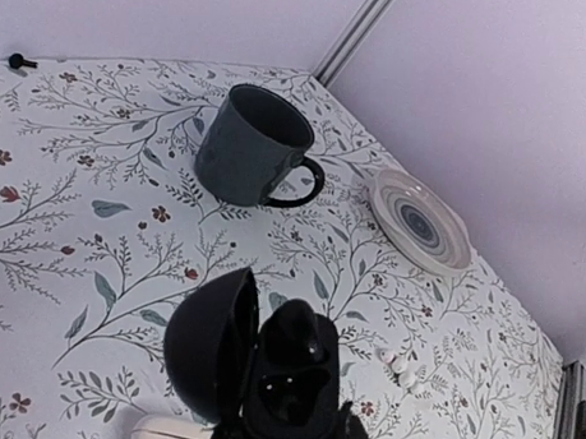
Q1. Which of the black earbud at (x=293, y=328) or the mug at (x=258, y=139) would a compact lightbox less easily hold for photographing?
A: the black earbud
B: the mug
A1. B

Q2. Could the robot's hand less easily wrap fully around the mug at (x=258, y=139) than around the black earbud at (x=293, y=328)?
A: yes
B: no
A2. A

